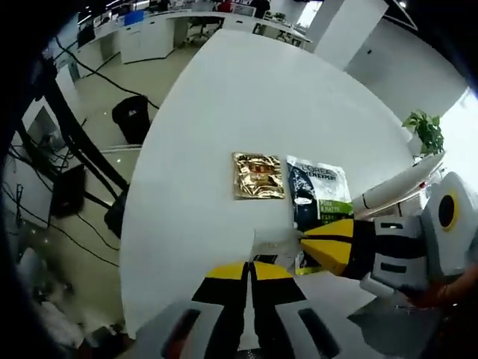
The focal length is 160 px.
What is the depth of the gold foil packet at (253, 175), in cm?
20.8
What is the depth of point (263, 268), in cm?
9.1
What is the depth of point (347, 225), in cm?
11.7
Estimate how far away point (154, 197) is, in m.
0.155
